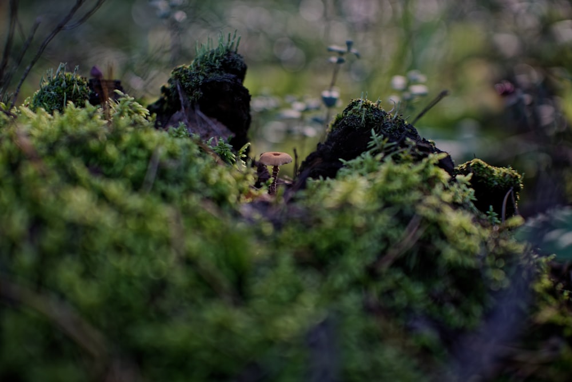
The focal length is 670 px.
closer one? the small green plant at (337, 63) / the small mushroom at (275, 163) the small mushroom
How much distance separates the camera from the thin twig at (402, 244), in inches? 10.6 inches
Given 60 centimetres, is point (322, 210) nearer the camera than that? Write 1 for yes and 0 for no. 1
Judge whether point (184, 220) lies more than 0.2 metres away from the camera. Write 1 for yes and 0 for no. 1
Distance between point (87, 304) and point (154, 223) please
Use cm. 3.8 centimetres
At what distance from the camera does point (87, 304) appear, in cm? 22.7 centimetres
